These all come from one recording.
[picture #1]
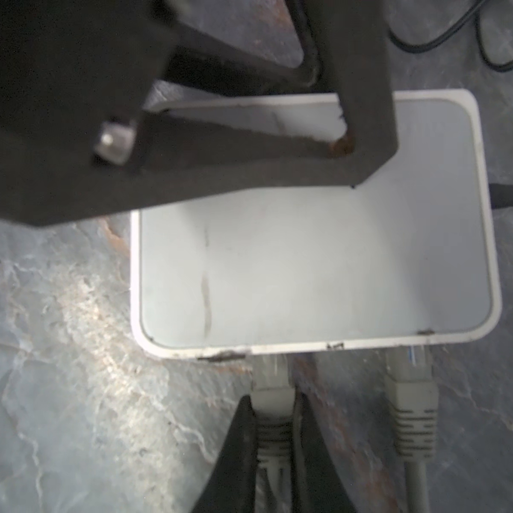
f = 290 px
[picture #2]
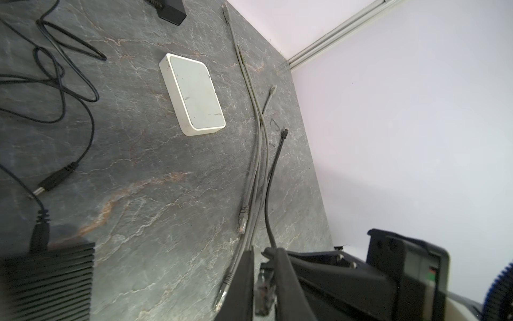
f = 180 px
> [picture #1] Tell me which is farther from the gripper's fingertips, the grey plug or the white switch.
the white switch
